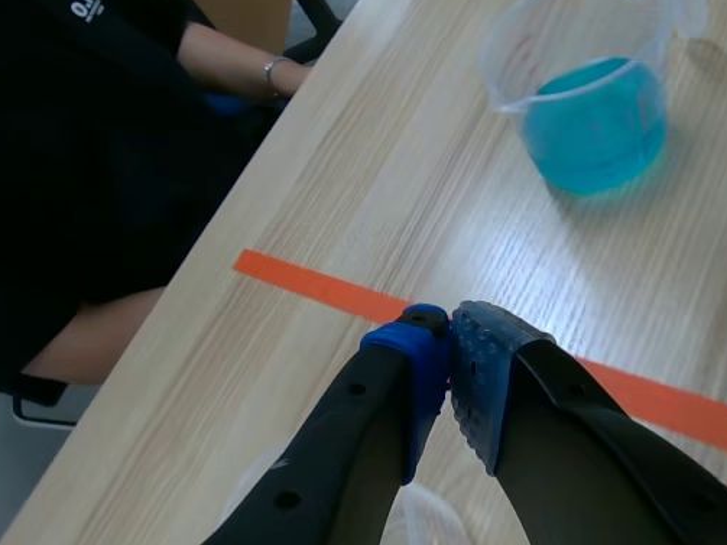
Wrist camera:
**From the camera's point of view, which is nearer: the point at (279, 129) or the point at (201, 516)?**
The point at (201, 516).

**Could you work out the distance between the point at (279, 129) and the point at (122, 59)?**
9.5 inches.

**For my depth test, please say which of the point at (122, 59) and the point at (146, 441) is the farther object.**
The point at (122, 59).

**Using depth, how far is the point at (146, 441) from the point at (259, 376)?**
4.0 inches.

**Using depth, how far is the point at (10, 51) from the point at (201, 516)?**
18.6 inches.

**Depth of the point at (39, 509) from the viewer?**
17.0 inches.

